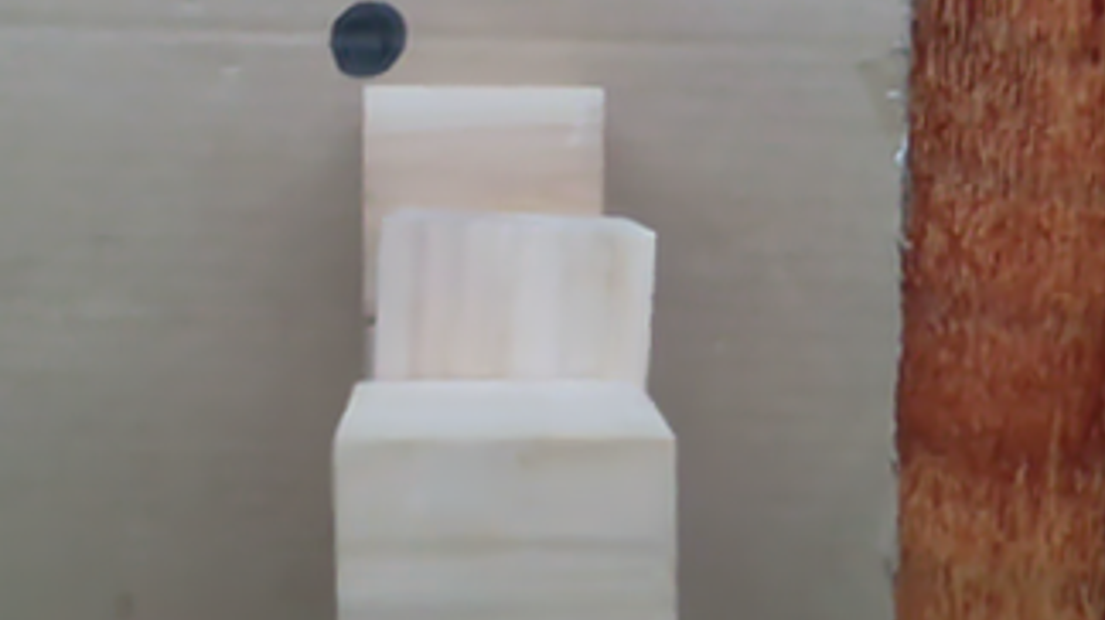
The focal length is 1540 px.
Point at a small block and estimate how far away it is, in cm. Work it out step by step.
Pixel: (509, 287)
Endpoints: (380, 295), (650, 299)
Apparent size = √((650 − 380)² + (299 − 295)²) = 270 px
Real size ≈ 5.7 cm
Distance from the camera = focal length × real size ÷ apparent size = 1540 × 5.7 ÷ 270 = 32.5 cm
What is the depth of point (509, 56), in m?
0.440
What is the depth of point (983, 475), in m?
0.461
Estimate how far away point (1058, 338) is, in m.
0.458
